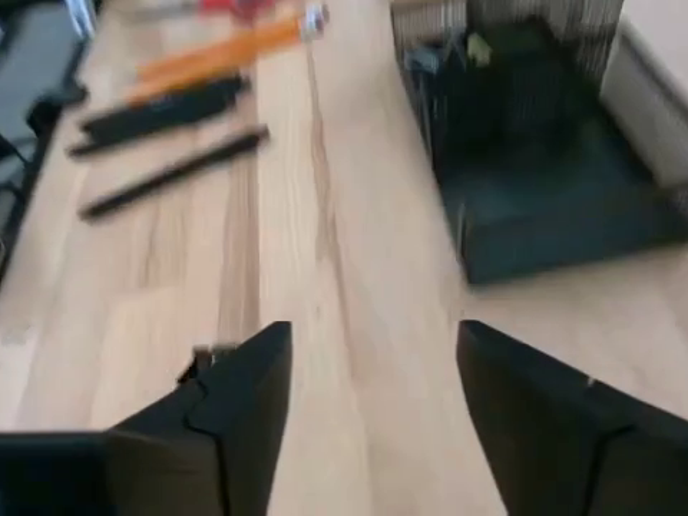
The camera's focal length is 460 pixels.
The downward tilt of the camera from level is 55°.
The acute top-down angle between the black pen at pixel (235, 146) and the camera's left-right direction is 21°.
